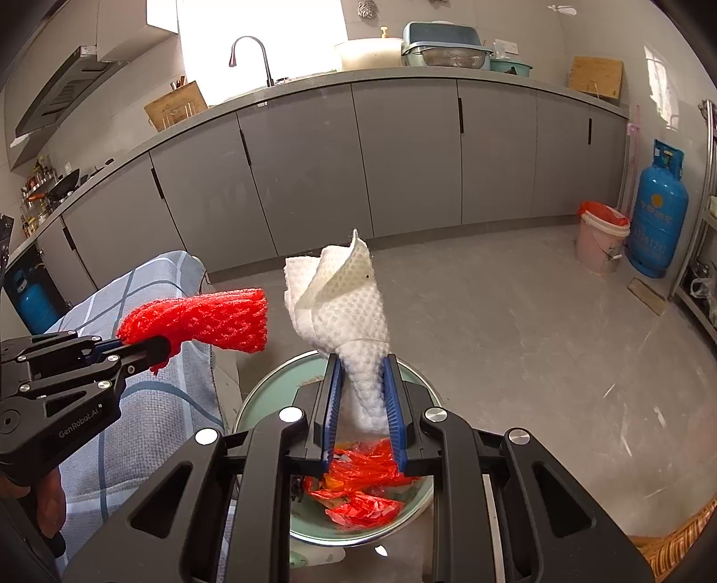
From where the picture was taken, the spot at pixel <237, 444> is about 0.068m away.
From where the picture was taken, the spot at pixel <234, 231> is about 1.070m away.
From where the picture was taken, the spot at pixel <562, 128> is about 0.859m away.
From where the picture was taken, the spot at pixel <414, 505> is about 0.186m away.
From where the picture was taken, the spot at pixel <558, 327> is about 0.739m away.
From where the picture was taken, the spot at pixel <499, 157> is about 0.967m away.
